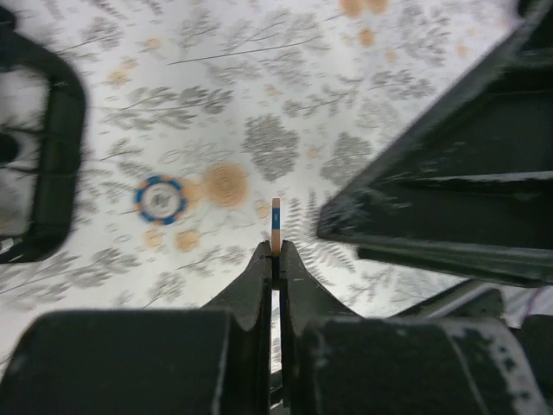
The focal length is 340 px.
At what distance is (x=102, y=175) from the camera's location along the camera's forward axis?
0.828 ft

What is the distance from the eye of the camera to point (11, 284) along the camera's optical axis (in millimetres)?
225

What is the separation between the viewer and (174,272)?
0.275m

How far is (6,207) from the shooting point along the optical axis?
8.85 inches

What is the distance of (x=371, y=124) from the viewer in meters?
0.379

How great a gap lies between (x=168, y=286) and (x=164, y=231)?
45 mm

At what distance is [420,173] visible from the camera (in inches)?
4.56

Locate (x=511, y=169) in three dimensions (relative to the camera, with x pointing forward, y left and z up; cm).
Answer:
(10.2, -7.0, 1.2)

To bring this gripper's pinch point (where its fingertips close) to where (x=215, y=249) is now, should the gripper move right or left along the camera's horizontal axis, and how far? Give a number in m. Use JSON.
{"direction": "left", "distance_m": 0.055}

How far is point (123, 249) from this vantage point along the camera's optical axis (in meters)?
0.258

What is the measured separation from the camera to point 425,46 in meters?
0.425

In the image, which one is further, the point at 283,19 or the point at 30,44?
the point at 283,19

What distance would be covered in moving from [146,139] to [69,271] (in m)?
0.113

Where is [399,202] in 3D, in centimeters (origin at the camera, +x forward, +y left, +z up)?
(11.7, -4.1, 0.2)

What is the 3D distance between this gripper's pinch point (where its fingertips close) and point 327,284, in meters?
0.209

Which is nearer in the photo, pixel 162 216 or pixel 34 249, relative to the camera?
pixel 34 249

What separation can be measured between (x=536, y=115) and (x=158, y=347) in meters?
0.124

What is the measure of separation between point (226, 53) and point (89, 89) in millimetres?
118

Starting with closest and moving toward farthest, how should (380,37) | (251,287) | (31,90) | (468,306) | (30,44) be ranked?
(251,287), (30,44), (31,90), (380,37), (468,306)

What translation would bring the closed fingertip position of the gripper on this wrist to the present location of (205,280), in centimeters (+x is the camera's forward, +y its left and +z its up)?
(13.7, 6.3, -4.1)

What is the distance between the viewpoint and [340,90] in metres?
0.360

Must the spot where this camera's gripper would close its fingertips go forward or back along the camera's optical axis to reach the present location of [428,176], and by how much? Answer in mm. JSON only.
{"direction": "back", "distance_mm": 35}

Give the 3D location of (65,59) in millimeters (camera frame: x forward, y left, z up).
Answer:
(224, 145, 100)

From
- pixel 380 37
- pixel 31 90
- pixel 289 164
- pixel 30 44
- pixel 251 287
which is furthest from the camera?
pixel 380 37

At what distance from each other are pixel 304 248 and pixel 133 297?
15.8 cm

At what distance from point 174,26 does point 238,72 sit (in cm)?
6.3

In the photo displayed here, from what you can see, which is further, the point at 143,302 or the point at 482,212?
the point at 143,302
